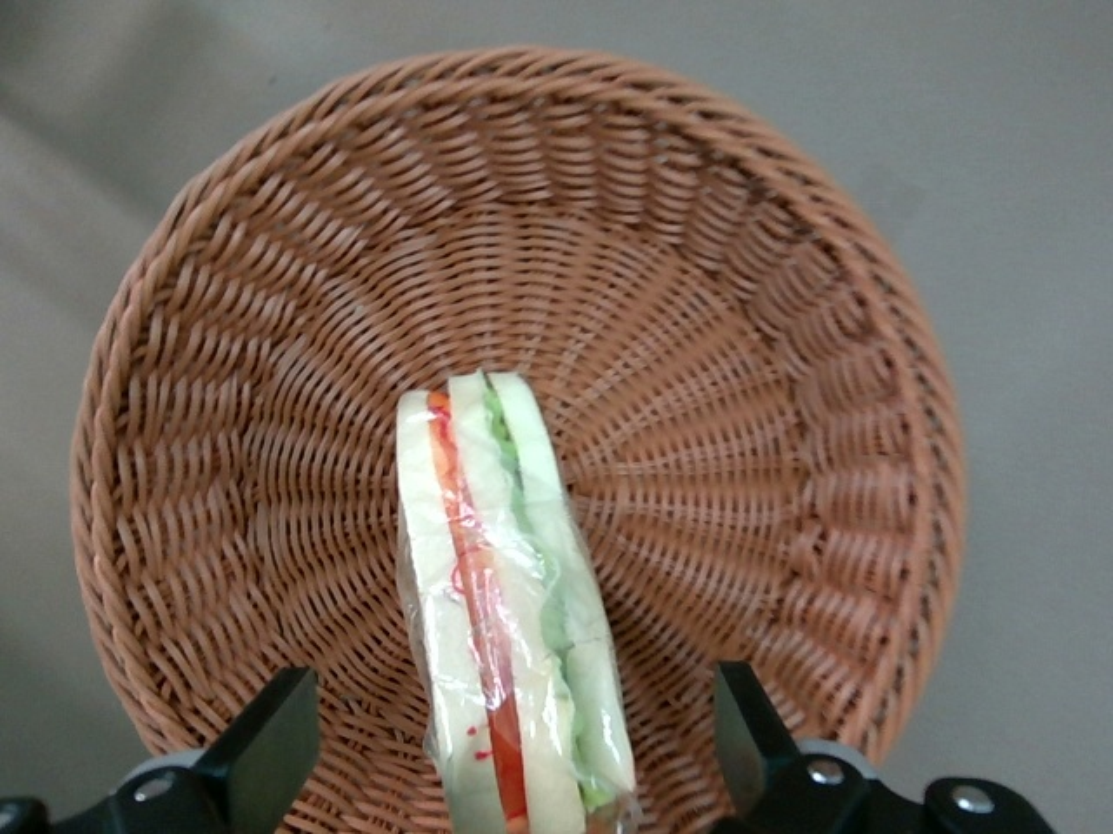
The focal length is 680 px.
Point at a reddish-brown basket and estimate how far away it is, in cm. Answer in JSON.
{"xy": [748, 294], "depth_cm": 25.3}
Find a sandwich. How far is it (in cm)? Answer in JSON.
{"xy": [505, 626], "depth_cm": 17.3}
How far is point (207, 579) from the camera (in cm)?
25.5
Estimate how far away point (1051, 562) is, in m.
0.269
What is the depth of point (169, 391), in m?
0.242
